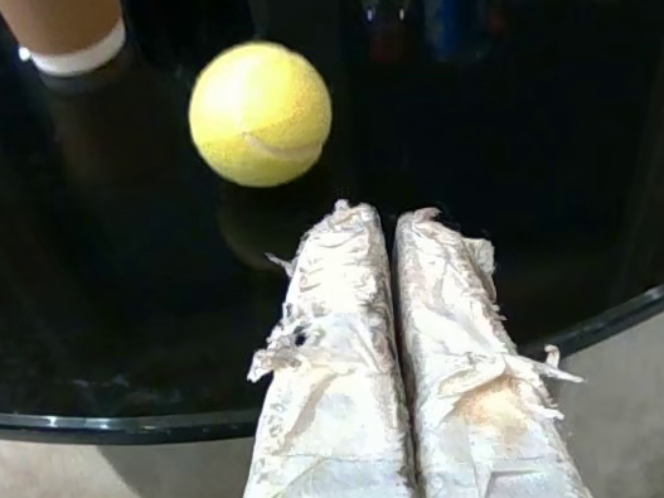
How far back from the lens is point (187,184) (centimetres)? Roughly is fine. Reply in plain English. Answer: Point (187,184) sits 41 centimetres from the camera.
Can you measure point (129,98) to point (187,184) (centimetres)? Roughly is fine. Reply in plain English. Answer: The 3D distance between point (129,98) and point (187,184) comes to 8 centimetres.
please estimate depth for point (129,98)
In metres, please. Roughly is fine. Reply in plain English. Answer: Looking through the camera, point (129,98) is about 0.46 metres away.
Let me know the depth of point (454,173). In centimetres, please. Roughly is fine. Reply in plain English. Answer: Measured from the camera, point (454,173) is 40 centimetres away.
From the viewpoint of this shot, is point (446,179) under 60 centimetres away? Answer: yes
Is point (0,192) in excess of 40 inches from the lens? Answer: no
